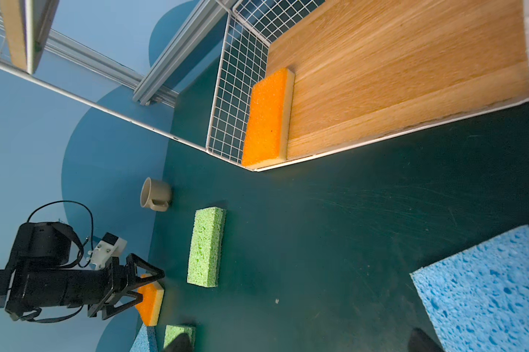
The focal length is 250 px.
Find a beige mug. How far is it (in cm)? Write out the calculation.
Pixel: (156, 194)
Edges: (152, 209), (160, 180)
Size in pixels = sqrt((160 - 152)**2 + (209 - 180)**2) = 30 px
Physical size ~ 6.6 cm
Depth = focal length * physical size / size in pixels = 250 * 6.6 / 30 = 55.0 cm
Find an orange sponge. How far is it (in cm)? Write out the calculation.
Pixel: (271, 95)
Edges: (263, 166), (272, 73)
Size in pixels = sqrt((272 - 263)**2 + (166 - 73)**2) = 93 px
Physical size ~ 11.8 cm
Depth = focal length * physical size / size in pixels = 250 * 11.8 / 93 = 31.7 cm
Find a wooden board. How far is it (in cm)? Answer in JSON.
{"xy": [394, 65], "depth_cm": 22.9}
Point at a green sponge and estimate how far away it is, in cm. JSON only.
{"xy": [205, 250], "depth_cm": 39.3}
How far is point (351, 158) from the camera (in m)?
0.258
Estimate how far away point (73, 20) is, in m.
0.535
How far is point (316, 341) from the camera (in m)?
0.246
